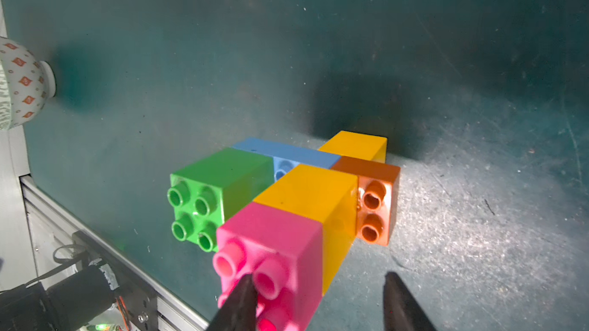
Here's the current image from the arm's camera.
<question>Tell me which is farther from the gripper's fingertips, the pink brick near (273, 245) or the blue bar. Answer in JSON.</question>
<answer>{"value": "blue bar"}</answer>
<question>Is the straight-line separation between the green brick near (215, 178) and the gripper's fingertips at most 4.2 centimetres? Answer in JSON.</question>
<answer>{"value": false}</answer>
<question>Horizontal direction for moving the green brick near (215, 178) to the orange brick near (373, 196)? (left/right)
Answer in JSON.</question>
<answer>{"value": "right"}</answer>
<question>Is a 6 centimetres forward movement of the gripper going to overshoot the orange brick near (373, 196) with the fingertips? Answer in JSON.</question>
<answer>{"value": true}</answer>
